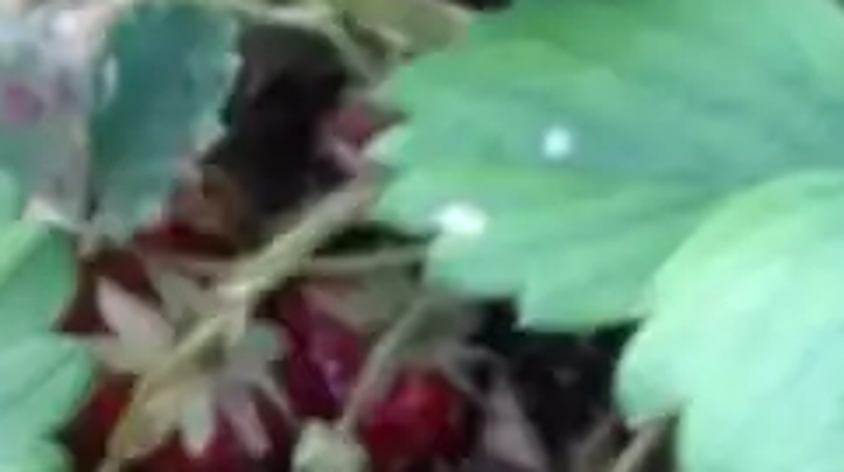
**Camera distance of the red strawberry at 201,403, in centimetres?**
50.5

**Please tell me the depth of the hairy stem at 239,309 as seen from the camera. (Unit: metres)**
0.507

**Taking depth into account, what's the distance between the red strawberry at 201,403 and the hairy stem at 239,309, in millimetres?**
11

